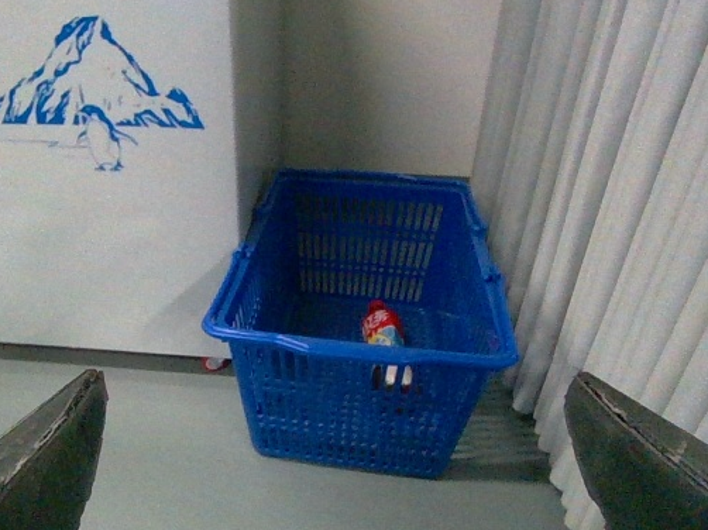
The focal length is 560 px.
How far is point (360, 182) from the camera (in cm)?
93.3
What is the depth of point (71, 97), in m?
0.66
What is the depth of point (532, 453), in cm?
76.9
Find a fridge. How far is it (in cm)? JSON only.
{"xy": [57, 89], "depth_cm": 65.3}
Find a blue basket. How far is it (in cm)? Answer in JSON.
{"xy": [339, 241], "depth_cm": 98.9}
